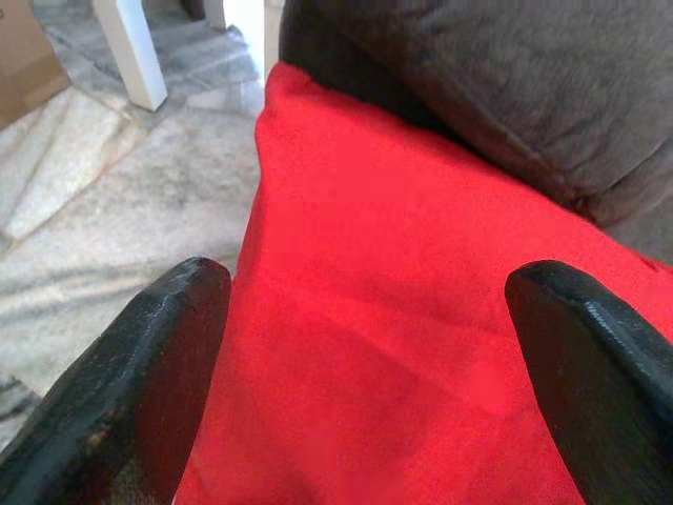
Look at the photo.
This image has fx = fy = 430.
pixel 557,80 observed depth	16.7 centimetres
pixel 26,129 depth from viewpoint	74.1 centimetres
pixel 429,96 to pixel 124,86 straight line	79.6 centimetres
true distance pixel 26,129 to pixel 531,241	86.1 centimetres
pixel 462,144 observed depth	22.3 centimetres
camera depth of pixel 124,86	81.1 centimetres
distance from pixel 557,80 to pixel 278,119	14.4 centimetres
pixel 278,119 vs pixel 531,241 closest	pixel 531,241
